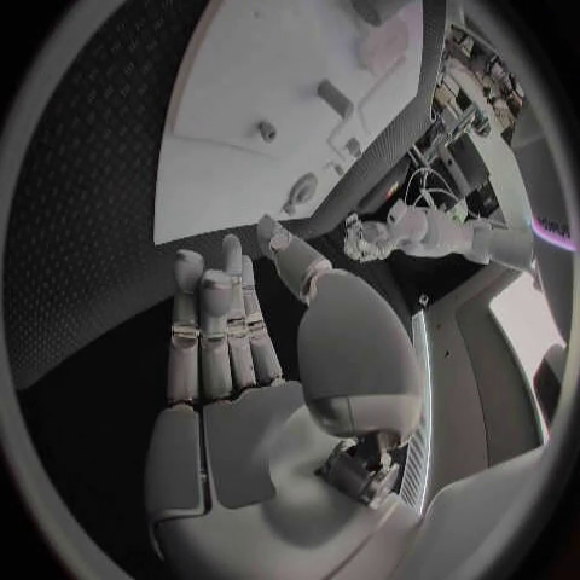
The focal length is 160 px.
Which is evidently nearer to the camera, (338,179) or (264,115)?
(264,115)

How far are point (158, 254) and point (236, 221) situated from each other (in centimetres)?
12.0

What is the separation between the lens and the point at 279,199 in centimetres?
26.8

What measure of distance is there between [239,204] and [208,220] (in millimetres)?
48

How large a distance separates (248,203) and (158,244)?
0.13 m

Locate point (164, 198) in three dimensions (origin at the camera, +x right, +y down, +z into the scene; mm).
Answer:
(-118, -70, 120)

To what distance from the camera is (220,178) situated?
151 mm

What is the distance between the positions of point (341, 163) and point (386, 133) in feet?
0.54

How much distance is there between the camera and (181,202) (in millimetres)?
139

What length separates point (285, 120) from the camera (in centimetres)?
13.1

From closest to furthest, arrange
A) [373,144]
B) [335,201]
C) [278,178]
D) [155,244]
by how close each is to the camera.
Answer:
[155,244] < [278,178] < [373,144] < [335,201]

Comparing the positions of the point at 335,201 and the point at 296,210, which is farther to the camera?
the point at 335,201

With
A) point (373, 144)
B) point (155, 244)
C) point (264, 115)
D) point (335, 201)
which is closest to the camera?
point (264, 115)

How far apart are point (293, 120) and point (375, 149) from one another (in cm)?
34.1

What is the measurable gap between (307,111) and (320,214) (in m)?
0.38

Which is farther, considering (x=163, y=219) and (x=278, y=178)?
(x=278, y=178)

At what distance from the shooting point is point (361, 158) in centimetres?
33.8

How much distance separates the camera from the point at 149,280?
18.7 centimetres

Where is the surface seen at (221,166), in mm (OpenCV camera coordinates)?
(-67, -101, 139)

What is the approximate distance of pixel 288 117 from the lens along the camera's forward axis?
0.426 feet

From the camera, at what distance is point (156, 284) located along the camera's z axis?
20.4 centimetres

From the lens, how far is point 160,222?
13.5cm

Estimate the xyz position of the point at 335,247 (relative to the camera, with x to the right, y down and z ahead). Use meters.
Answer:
(0.470, -0.325, 1.501)
